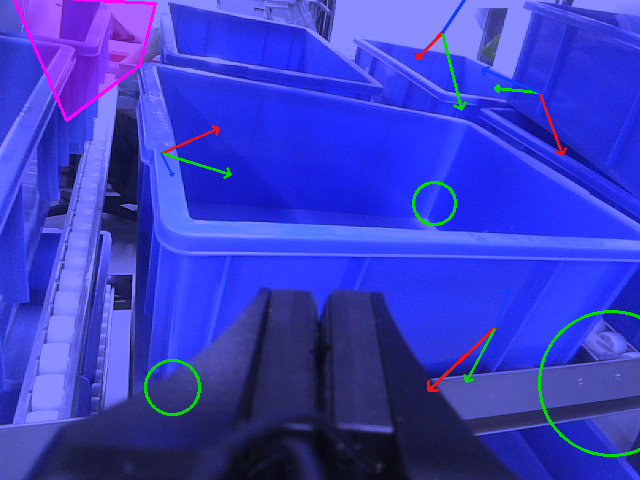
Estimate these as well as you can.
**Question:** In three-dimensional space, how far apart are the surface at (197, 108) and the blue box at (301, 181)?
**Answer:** 160 mm.

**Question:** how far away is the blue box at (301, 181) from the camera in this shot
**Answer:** 652 mm.

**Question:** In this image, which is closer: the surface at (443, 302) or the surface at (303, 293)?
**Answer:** The surface at (303, 293).

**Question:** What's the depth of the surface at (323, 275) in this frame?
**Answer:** 342 mm.

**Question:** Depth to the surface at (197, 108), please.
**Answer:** 618 mm.

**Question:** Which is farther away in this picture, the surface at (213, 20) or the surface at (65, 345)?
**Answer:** The surface at (213, 20).

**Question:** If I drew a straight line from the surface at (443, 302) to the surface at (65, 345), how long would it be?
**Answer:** 327 mm.

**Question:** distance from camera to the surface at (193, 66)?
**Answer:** 791 mm.

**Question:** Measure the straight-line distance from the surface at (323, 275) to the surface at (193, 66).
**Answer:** 564 mm.

